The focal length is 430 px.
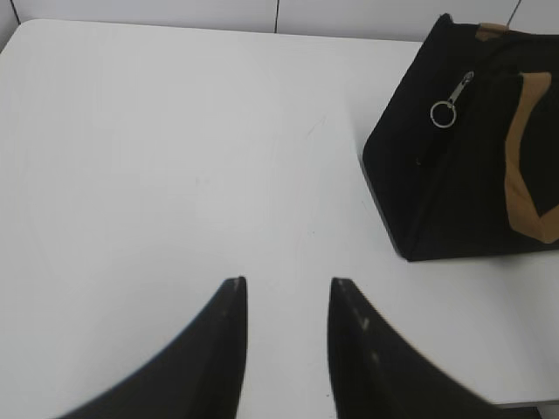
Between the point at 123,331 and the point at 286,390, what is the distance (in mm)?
138

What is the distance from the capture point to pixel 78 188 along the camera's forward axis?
441 mm

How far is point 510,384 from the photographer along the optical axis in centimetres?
35.8

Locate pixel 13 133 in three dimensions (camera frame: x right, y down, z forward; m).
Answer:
(-0.294, -0.068, 0.480)

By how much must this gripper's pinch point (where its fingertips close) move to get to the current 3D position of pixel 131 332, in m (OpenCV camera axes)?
(-0.122, 0.079, 0.230)

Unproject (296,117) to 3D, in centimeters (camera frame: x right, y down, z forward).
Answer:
(2.2, -10.1, 55.7)

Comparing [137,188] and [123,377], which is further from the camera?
[137,188]

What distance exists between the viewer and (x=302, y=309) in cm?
38.1

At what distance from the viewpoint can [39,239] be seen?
397 mm

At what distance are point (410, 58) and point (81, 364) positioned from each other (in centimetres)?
61.1

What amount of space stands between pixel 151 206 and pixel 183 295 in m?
0.107

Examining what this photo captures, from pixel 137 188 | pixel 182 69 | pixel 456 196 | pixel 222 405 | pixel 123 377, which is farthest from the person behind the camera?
pixel 182 69

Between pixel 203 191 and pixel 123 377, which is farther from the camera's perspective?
pixel 203 191

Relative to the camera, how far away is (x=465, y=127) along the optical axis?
1.143ft

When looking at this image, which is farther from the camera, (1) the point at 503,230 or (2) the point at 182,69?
(2) the point at 182,69

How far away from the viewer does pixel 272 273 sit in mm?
401

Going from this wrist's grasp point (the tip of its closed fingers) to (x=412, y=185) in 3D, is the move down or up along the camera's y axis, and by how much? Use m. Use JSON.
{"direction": "up", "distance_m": 0.041}

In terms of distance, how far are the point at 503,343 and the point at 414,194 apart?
0.151 metres

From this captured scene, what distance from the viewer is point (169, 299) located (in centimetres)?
37.2

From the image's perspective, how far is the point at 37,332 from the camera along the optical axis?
342mm

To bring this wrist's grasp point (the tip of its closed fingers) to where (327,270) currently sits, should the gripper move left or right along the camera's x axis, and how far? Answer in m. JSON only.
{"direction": "right", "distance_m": 0.044}

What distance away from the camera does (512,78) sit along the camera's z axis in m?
0.329

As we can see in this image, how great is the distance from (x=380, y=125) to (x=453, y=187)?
134 mm

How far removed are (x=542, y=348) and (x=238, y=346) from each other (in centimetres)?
38.5

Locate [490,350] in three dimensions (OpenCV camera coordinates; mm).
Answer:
(183, 135, 376)

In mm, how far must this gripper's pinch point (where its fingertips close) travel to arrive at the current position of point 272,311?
265

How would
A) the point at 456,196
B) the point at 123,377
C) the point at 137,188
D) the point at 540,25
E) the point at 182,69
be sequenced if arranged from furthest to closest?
the point at 540,25
the point at 182,69
the point at 137,188
the point at 456,196
the point at 123,377
